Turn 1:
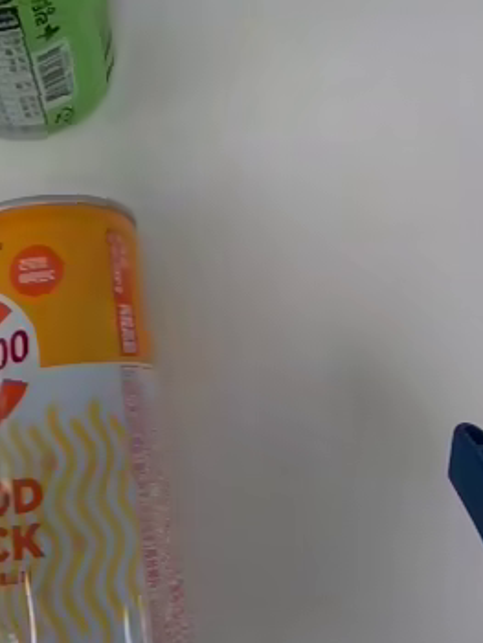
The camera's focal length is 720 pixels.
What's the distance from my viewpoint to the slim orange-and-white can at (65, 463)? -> approx. 17.3 cm
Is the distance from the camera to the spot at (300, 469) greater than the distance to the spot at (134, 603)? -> yes
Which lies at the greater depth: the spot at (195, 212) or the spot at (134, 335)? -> the spot at (195, 212)
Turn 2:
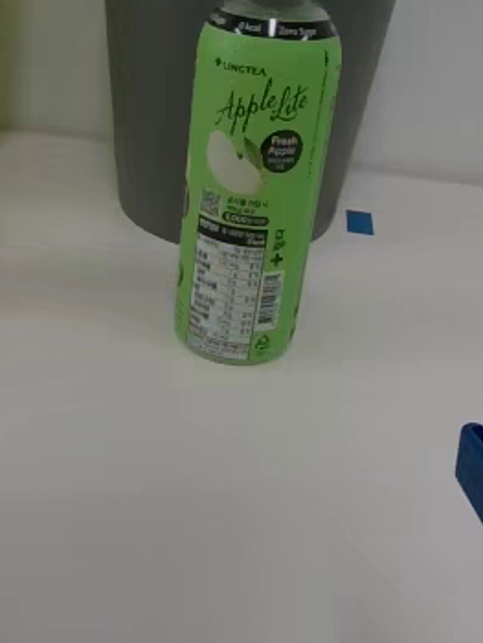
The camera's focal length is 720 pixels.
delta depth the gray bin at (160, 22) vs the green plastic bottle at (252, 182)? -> approx. 7.4 cm
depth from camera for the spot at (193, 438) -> approx. 32.1 cm
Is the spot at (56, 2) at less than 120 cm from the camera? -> yes
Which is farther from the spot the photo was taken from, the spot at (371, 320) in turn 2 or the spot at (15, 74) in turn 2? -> the spot at (15, 74) in turn 2
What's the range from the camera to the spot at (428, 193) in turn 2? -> approx. 58.3 cm
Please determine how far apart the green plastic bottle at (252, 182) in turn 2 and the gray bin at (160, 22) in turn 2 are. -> approx. 13.8 cm
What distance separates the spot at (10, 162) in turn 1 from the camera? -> approx. 23.8 cm
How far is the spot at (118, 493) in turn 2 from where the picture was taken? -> approx. 29.1 cm
